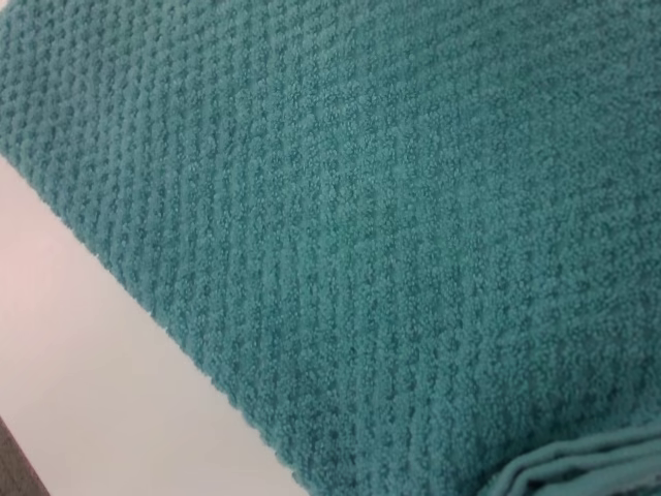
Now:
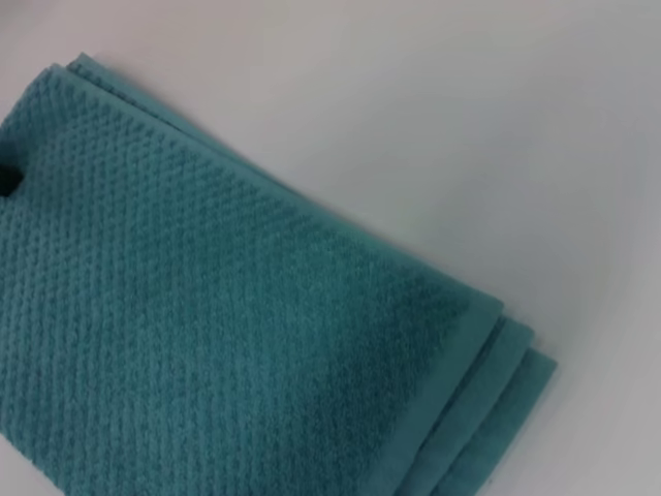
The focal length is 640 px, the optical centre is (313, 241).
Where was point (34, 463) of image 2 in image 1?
[153, 314]
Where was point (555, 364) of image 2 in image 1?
out of view
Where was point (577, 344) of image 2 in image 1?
out of view
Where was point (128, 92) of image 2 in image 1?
out of view
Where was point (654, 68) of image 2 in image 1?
out of view
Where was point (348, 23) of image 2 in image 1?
out of view
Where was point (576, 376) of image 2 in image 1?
out of view
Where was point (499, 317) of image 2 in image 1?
out of view
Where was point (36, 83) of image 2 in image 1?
out of view
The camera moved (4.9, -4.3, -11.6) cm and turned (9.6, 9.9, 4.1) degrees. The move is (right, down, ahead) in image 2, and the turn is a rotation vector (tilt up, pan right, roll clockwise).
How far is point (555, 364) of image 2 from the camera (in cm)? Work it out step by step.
Match in image 1: out of view, so can't triangulate
Depth: about 29.8 cm
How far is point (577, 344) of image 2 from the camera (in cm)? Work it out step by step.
Match in image 1: out of view, so can't triangulate
Depth: about 30.1 cm
